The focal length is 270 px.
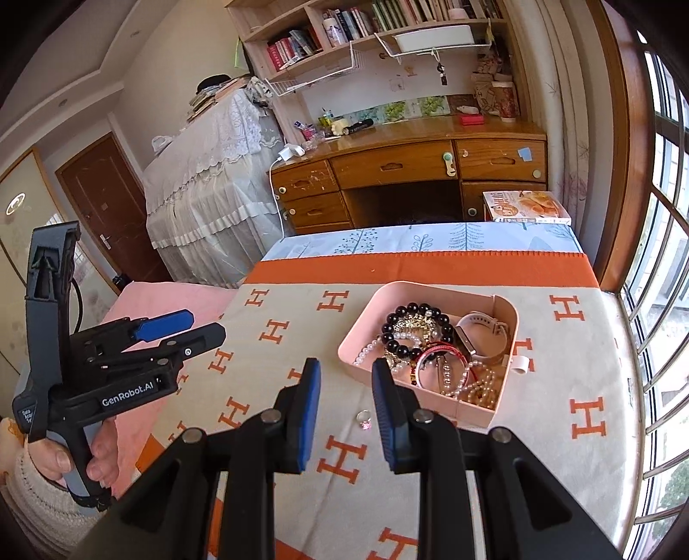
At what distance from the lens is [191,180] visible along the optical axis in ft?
4.294

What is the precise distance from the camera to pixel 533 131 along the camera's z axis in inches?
22.69

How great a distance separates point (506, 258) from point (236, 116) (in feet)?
4.446

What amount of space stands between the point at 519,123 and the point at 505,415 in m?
1.022

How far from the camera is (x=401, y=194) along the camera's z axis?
114.5 cm

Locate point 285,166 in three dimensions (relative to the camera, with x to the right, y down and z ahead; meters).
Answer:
(-0.265, -0.579, 1.043)

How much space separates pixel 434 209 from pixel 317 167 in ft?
1.798

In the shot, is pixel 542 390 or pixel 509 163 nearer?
pixel 542 390

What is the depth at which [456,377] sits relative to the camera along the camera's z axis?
0.257 metres

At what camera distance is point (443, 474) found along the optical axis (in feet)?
0.167

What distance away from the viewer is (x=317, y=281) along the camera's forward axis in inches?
18.29

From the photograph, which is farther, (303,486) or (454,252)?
(454,252)

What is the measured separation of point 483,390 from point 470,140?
0.817 meters

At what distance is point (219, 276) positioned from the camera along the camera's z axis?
1.669 metres

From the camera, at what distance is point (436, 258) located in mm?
403

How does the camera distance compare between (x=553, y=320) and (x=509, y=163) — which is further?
(x=509, y=163)

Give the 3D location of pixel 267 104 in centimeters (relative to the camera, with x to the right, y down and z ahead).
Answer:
(-39.8, -98.6, 103.8)
